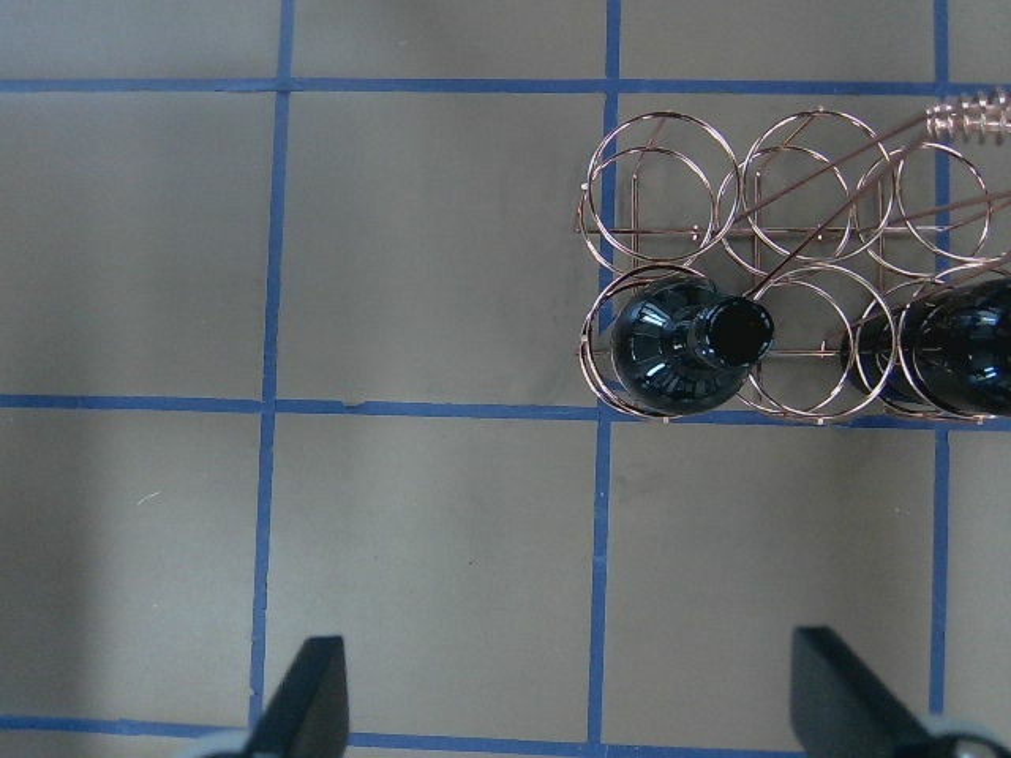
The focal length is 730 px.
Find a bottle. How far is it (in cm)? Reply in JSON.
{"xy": [689, 340], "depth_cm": 29.3}
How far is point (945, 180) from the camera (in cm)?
52.0
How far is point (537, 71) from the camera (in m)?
0.534
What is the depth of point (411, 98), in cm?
53.7
